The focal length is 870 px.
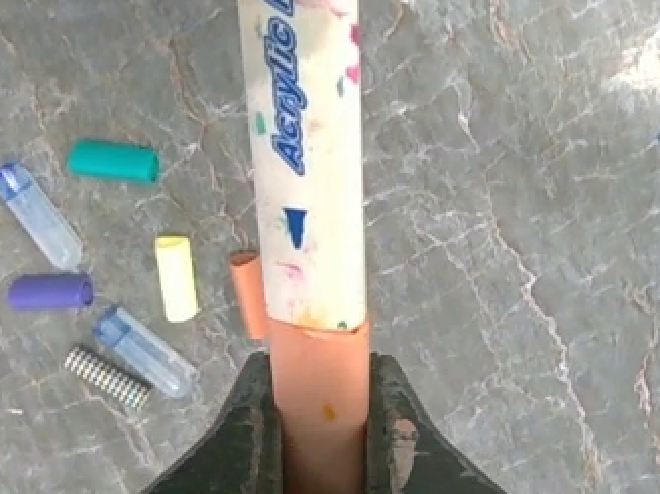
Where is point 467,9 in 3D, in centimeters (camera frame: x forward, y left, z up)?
(27.8, -4.4, 7.6)

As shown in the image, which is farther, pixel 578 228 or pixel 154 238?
pixel 154 238

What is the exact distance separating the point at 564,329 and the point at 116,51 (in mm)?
186

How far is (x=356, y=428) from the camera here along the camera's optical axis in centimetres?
11.1

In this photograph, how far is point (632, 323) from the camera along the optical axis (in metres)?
0.31

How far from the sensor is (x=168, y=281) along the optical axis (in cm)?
32.3

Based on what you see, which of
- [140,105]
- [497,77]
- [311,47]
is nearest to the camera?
[311,47]

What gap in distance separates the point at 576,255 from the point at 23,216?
0.20 meters

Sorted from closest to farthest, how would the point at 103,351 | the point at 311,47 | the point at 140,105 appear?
the point at 311,47 < the point at 140,105 < the point at 103,351

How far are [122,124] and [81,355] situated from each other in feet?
0.32

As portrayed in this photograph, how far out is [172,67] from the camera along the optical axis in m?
0.30

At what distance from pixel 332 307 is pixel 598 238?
212 millimetres

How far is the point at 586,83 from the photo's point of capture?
0.920ft

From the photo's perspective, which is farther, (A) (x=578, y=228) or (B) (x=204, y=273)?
(B) (x=204, y=273)

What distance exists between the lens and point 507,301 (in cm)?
31.2

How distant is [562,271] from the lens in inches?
12.01

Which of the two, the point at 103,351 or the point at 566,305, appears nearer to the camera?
the point at 566,305

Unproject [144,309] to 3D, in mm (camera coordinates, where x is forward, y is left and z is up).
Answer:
(339, 72, -24)

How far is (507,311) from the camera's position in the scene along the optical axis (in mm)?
314

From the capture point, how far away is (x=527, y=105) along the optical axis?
0.29m

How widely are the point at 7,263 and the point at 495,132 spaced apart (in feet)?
0.63

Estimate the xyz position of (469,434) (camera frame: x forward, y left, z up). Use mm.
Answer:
(335, -54, -73)

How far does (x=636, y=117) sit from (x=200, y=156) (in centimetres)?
14.8
